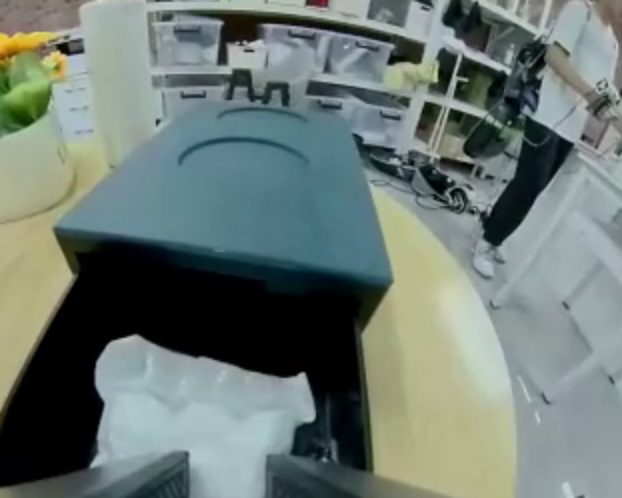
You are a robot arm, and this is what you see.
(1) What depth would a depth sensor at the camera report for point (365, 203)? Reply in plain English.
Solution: It's 17.4cm away.
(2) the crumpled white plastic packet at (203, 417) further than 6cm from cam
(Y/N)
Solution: Y
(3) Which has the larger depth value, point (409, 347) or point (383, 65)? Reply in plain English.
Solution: Point (383, 65), I'd say.
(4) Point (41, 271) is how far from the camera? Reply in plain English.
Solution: Point (41, 271) sits about 16.6cm away.
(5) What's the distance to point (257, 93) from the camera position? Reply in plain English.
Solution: Looks like 185.5cm.
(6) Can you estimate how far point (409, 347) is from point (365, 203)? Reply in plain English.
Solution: It's about 9.2cm.
